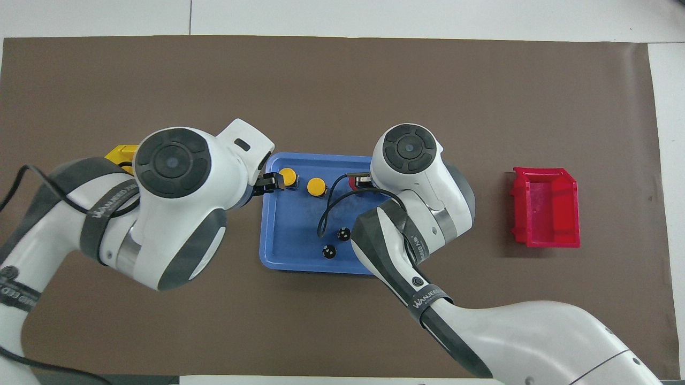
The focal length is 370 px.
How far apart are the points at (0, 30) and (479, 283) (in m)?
1.316
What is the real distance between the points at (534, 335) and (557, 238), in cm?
55.4
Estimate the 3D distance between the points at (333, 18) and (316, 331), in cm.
75.2
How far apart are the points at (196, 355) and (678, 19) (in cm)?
140.0
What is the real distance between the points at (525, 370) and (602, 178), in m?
0.697
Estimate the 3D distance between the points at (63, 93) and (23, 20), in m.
0.232
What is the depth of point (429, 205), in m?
0.483
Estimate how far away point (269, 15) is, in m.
0.911
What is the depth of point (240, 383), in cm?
81.3
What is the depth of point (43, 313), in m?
0.818
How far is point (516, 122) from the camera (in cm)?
87.9
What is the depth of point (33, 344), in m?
0.816
